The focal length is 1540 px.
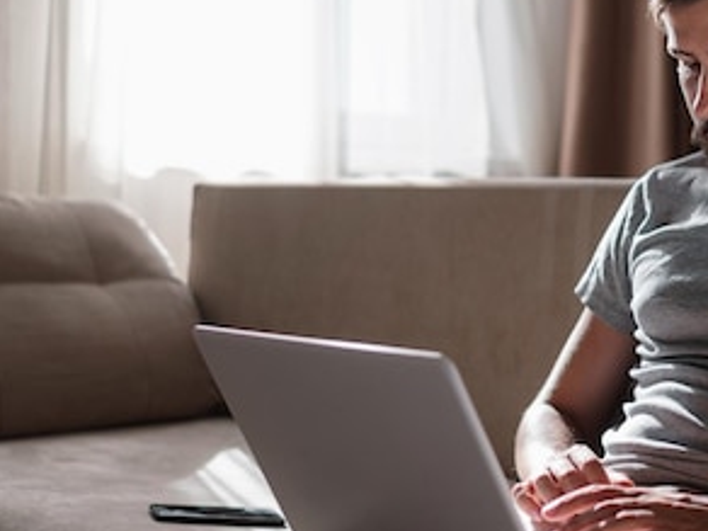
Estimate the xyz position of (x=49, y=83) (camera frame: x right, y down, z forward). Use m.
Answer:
(-0.56, -0.33, 2.84)

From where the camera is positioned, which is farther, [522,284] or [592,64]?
[592,64]

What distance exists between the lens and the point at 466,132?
3.34m

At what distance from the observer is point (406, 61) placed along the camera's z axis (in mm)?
3254

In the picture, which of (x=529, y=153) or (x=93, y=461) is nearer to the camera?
(x=93, y=461)

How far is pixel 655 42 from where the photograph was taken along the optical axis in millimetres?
3461

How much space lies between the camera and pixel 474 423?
1.06 metres

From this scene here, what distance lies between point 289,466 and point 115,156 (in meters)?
1.68

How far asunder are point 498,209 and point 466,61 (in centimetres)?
119

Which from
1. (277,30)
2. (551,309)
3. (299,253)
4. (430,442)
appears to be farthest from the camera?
(277,30)

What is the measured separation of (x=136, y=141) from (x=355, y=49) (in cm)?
53

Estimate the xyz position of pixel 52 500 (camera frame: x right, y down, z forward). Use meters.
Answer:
(-0.37, 0.29, 1.91)

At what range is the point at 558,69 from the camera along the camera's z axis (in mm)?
3494

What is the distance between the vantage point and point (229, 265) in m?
2.67

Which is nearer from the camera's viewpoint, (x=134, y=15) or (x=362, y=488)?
(x=362, y=488)

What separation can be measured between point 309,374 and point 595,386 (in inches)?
21.7

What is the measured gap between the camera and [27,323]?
242 cm

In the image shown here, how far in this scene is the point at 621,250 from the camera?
5.36 feet

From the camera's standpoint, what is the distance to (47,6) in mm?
2880

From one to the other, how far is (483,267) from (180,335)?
601mm

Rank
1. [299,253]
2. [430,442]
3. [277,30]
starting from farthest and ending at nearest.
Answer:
[277,30] → [299,253] → [430,442]

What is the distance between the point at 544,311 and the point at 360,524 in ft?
2.97

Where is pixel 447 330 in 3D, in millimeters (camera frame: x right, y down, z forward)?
(137, 96, 2267)
